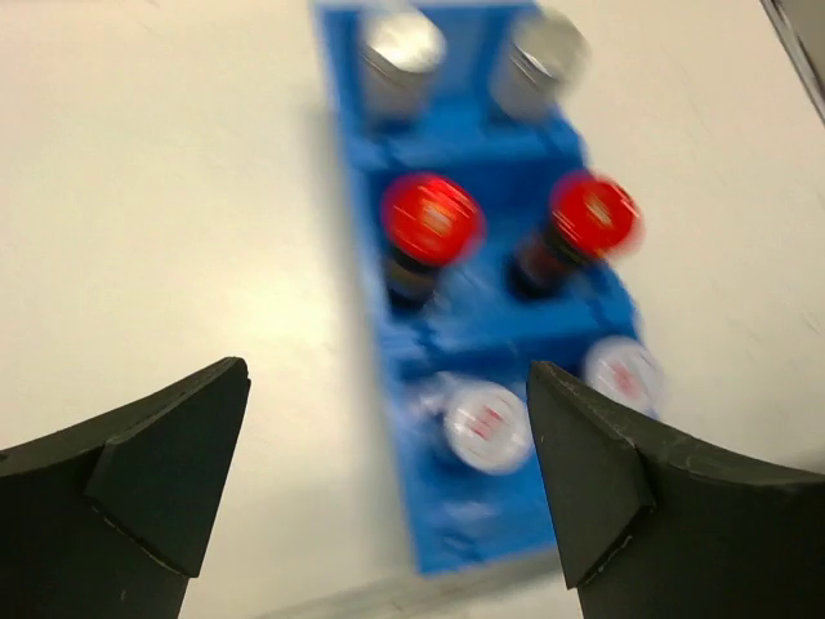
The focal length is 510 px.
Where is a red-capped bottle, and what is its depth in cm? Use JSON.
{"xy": [433, 222], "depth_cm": 35.3}
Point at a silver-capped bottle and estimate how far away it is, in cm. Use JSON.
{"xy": [543, 57], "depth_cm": 39.3}
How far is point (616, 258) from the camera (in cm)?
52.3
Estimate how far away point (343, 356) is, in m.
0.461
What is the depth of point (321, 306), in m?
0.472
